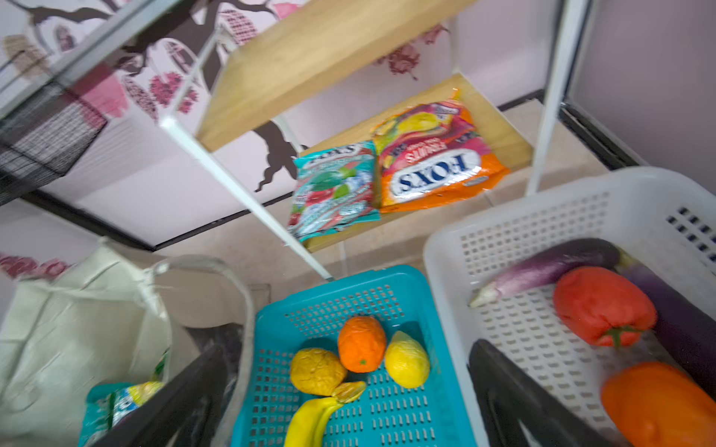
- For someone facing the lens head-on, which arm, right or left, could reach the purple eggplant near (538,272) without crossing their body?
= left
- Sweeping your eyes across from the left edge, would the purple eggplant be seen before or after the midpoint?
= after
- To tow the white basket near (645,208) toward the nearer side edge of the picture, do you pull it left?
= no
- Suppose a sheet of paper hides the photo's left half. Would most of the white basket near (645,208) be hidden?
= no
